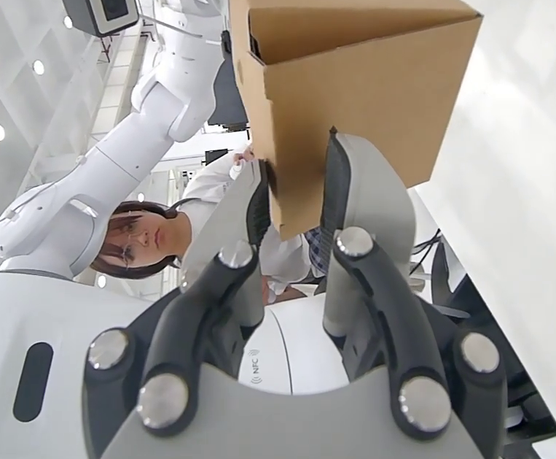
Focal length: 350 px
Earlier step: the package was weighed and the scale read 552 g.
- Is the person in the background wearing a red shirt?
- No, the top is white.
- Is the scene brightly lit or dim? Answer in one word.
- Bright
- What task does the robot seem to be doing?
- The robot seems to be gripping the side of an open cardboard box, perhaps to move or handle it.
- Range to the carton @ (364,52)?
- Roughly 107 mm.
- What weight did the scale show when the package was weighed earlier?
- The scale showed 552 g.
